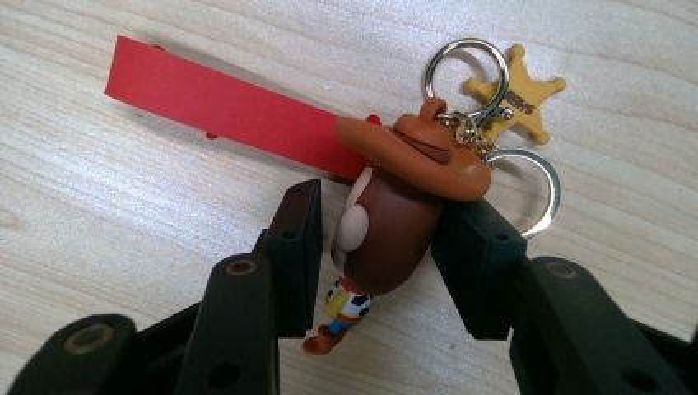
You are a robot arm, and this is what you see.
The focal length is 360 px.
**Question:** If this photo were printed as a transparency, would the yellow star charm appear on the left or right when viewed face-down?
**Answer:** Left.

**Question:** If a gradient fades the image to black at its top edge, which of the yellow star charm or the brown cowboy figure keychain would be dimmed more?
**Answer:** The yellow star charm.

